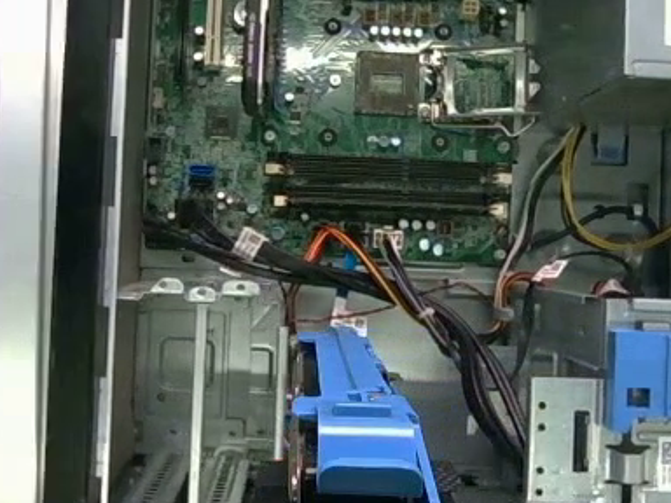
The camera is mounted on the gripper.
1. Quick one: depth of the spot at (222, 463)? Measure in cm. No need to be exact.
43 cm
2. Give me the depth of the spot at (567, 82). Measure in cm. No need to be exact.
40 cm
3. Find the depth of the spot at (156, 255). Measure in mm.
462 mm
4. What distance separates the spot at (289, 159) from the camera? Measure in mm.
450 mm
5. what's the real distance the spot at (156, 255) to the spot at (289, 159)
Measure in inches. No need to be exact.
4 in
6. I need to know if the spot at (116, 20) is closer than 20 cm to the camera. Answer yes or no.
No
